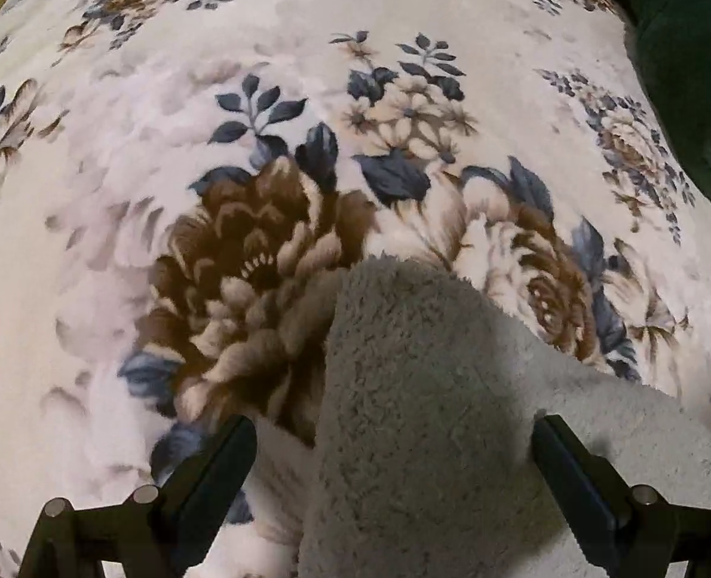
- the spot at (518,111) z distance from camera: 11 inches
- closer: the spot at (262,294) or the spot at (652,79): the spot at (262,294)
- the spot at (185,50) distance from the spot at (266,195): 7 inches
- the spot at (185,50) camera distance: 9 inches
- estimated depth of the spot at (272,251): 8 inches
- straight-line distance the spot at (518,111) to the spot at (256,155): 9 inches
- the spot at (256,155) depth estimate: 8 inches
- distance from camera to the spot at (266,195): 8 inches
